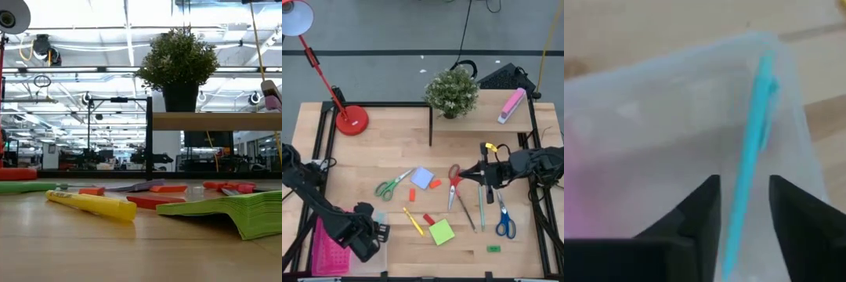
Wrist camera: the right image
Input: Report fingertip-to-cyan pen at (754, 124) range. In millimetres, please. Roughly is fine. Digits only.
Output: 59
